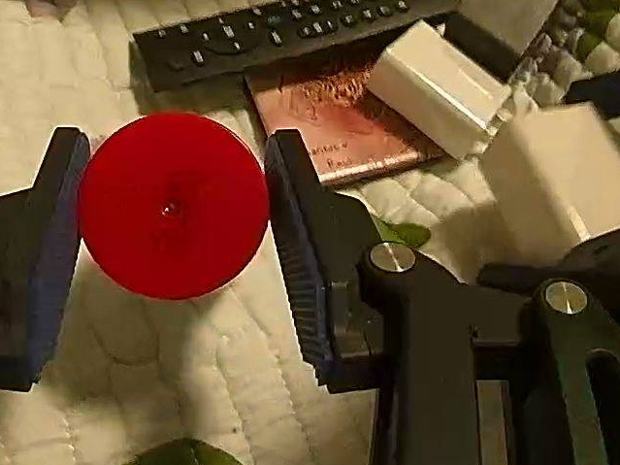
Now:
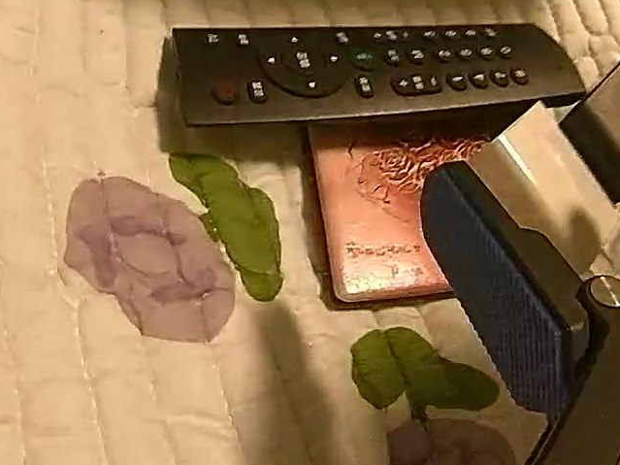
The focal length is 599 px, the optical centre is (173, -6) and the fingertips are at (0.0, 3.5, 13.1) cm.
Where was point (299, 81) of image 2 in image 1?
[227, 45]
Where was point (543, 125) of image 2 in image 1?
[426, 37]
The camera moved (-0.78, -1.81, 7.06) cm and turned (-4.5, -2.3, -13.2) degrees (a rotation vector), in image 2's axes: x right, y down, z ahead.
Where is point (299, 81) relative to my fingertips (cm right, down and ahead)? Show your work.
In image 1: (227, 45)
Lens distortion: small
Corrected for the turn = (227, 45) rotated by (4.5, 2.3, 13.2) degrees = (243, 12)
Disparity in y = 12 − 81 = -69 px
Pixels from centre = 12 − (-6) = 18 px
Depth = (focal length × move down − pixels from centre × move ahead) / disparity = (599 × (-1.81) − 18 × 7.06) / (-69) = (-1084.19 − 127.08) / (-69) = -1211.27 / (-69) = 17.6 cm
Right of the camera = (x − centre x) × depth / focal length = (299 − 173) × 17.6 / 599 = 3.7 cm
Down from the camera = (y − centre y) × depth / focal length = (81 − (-6)) × 17.6 / 599 = 2.6 cm
From the fingertips = (right, down, depth) − fingertips = (3.7, 2.6, 17.6) − (0.0, 3.5, 13.1) = (3.7, -0.9, 4.5) cm
Between the fingers? no
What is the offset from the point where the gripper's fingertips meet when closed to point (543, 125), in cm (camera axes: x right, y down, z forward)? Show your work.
In image 1: (426, 37)
Lens distortion: too large to triangulate
Depth ≈ 16.4 cm
Right of the camera ≈ 12.0 cm
Down from the camera ≈ 4.2 cm
From the fingertips = (right, down, depth) − fingertips = (12.0, 4.2, 16.4) − (0.0, 3.5, 13.1) = (12.0, 0.7, 3.3) cm
Between the fingers? no
